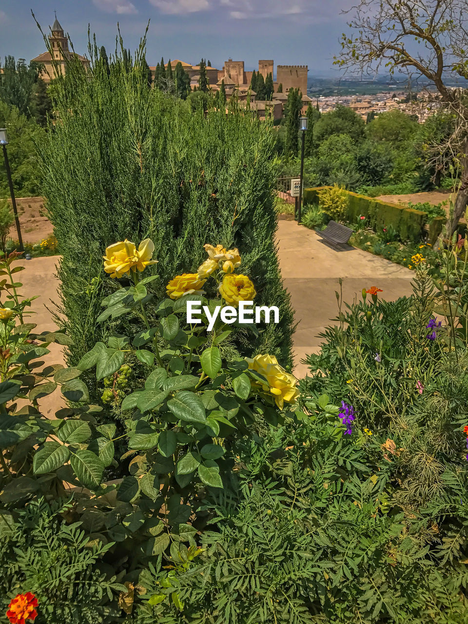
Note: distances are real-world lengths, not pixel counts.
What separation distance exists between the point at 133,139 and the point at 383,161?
14262mm

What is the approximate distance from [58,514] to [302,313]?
5.84m

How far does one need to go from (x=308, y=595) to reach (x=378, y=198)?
13455 mm

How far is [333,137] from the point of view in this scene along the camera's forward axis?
2002 centimetres

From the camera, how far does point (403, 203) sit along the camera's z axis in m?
12.2

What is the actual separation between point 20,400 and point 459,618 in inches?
181

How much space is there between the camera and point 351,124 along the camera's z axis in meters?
23.8

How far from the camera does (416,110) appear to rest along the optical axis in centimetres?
834

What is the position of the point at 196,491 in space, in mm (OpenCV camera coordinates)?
(-113, 543, 1314)

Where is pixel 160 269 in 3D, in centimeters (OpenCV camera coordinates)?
(-43, -24, 251)

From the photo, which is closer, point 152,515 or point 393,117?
point 152,515

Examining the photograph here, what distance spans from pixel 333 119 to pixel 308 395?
2530cm

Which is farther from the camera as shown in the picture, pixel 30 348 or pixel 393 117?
pixel 393 117

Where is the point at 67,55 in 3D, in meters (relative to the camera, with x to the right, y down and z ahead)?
(-1.01, -1.56, 2.64)

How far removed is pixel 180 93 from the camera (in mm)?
3283

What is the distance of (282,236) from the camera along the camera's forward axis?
11.2 metres

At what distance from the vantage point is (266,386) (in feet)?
4.11

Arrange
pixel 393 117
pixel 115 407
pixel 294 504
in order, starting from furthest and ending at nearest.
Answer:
1. pixel 393 117
2. pixel 115 407
3. pixel 294 504

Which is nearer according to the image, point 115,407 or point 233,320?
point 233,320

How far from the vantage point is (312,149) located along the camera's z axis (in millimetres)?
20984

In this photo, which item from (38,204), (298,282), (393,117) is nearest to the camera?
(298,282)

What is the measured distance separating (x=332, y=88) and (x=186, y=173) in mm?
9302

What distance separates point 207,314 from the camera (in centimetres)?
120
